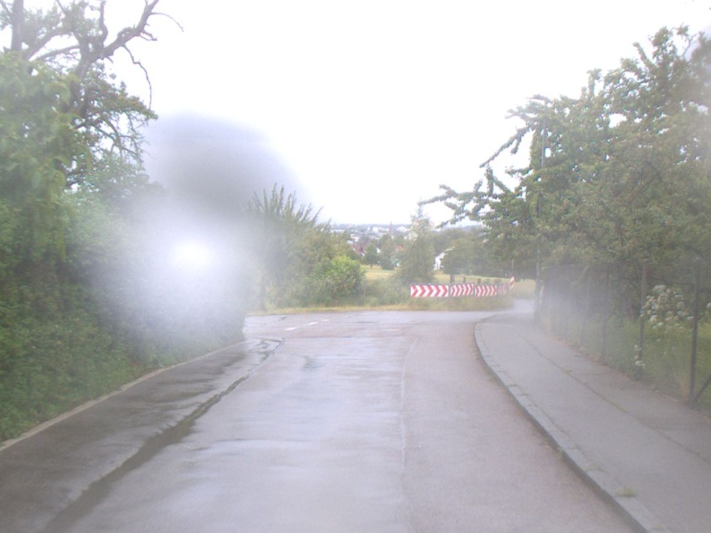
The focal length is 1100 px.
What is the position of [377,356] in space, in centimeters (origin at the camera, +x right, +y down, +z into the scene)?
(39, 152, 1945)

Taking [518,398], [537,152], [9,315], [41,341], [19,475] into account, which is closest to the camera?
[19,475]

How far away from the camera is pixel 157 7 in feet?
64.1

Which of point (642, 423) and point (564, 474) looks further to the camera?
point (642, 423)

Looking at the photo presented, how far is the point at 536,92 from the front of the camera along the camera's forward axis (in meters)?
31.4

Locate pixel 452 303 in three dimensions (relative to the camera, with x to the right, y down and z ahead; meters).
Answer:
(4.65, 1.68, 52.79)

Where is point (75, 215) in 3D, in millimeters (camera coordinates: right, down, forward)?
(-2589, -451, 10093)

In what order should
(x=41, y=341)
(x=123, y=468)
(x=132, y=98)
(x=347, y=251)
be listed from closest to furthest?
(x=123, y=468), (x=41, y=341), (x=132, y=98), (x=347, y=251)

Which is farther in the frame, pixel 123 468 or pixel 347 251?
pixel 347 251

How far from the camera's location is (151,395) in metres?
12.4

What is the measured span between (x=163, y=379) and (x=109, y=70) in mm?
8629

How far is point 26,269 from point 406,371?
7.96 m

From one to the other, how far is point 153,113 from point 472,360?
7338 millimetres

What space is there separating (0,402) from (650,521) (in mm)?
5341

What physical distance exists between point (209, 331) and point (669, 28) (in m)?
10.3

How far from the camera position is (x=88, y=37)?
19184 millimetres

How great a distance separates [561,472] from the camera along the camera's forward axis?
8436mm

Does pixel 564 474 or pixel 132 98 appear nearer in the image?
pixel 564 474

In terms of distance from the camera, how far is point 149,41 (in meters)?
19.6

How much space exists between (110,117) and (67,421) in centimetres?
1105

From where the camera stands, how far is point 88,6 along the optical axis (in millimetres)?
18989

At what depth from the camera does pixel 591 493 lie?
7619 mm

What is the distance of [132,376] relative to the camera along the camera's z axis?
13927 mm
